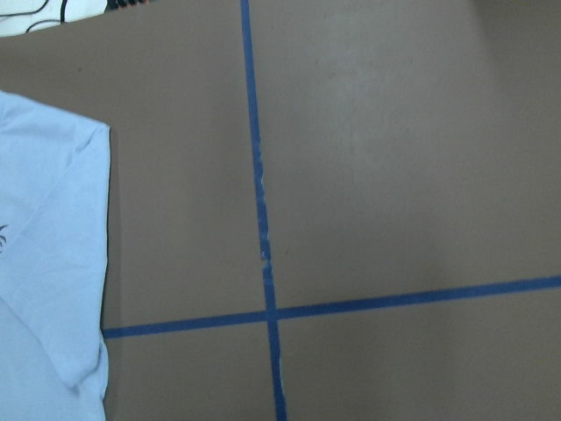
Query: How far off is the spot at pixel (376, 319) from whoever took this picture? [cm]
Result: 37 centimeters
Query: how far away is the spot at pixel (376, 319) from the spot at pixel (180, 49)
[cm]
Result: 38 centimeters
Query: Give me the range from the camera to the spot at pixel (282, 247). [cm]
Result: 40 centimeters
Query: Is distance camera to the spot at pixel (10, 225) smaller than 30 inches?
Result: yes
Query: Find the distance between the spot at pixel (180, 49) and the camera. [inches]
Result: 19 inches
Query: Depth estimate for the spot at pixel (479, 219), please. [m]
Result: 0.37 meters
